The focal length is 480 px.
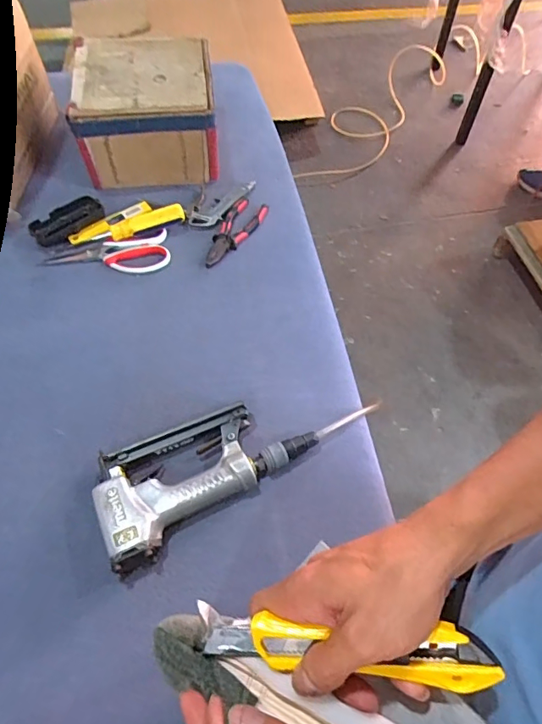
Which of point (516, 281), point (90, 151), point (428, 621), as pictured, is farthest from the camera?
point (516, 281)

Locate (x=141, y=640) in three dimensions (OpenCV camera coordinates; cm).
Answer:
(-12.5, 26.8, 45.9)

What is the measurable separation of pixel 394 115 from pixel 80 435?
230.3 cm

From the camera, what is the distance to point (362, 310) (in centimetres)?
162.7

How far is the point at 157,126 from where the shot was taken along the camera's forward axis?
711 mm

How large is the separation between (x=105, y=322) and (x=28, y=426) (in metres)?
0.169

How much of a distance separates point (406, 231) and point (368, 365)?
0.626m

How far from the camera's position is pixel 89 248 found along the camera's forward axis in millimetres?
716

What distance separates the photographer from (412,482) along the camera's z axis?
131.5cm

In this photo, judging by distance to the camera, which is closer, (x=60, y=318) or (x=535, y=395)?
(x=60, y=318)

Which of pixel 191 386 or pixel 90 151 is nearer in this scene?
pixel 191 386

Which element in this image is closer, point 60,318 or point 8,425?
point 8,425

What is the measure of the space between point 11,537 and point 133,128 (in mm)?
578

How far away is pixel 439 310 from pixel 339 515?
126.4cm

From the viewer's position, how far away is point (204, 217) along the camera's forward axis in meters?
0.757

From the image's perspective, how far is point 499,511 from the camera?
26.5cm

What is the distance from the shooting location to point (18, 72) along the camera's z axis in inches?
28.95

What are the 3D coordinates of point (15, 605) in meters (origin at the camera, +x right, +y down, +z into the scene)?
(-0.253, 0.241, 0.471)

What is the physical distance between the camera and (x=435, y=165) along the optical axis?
2.110 m

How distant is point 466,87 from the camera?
2312mm

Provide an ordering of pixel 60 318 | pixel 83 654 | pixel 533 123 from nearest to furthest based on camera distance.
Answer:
pixel 83 654
pixel 60 318
pixel 533 123

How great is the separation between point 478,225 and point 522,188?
282 mm

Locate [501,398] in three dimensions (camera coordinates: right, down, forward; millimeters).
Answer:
(711, 111, 1465)
